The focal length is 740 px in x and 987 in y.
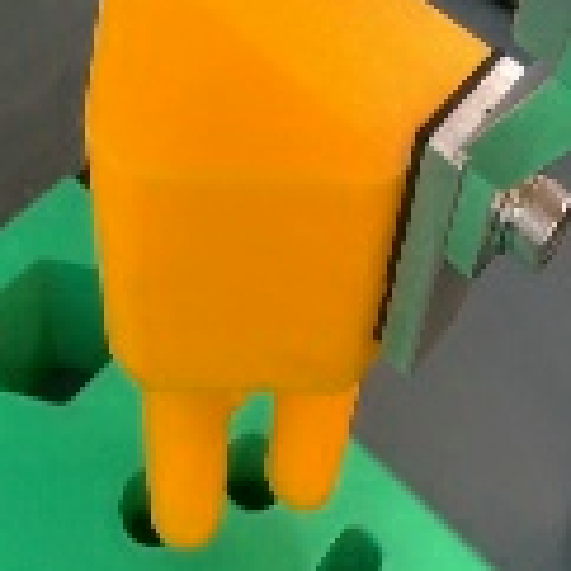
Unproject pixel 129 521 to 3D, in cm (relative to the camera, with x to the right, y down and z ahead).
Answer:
(-4.9, 5.5, 22.6)

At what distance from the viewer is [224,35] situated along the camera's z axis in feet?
0.390

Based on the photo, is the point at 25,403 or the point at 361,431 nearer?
the point at 25,403

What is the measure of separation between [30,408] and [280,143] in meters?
0.153

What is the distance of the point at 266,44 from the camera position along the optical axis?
0.118m

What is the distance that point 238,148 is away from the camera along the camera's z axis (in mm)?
109

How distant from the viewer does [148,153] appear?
4.20 inches

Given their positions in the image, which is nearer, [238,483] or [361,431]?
[238,483]

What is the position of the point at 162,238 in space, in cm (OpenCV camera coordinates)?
(-1.9, -0.5, 11.2)

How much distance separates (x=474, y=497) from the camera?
28.7cm

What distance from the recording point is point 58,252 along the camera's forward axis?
0.269 m

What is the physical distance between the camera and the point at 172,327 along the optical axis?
4.82 inches

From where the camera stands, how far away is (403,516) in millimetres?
223

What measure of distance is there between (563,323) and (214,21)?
261 mm

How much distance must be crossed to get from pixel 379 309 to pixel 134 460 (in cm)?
12.3

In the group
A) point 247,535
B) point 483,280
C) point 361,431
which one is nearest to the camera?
point 247,535

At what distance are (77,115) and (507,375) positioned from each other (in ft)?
0.720

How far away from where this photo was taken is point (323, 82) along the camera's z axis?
115 mm

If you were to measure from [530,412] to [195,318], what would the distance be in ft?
0.735

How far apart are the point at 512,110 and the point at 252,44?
40mm

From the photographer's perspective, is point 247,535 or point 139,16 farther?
point 247,535

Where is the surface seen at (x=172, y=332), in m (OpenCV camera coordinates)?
(-0.019, 0.006, 0.123)

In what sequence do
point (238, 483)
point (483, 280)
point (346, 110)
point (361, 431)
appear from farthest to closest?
point (483, 280) > point (361, 431) > point (238, 483) > point (346, 110)
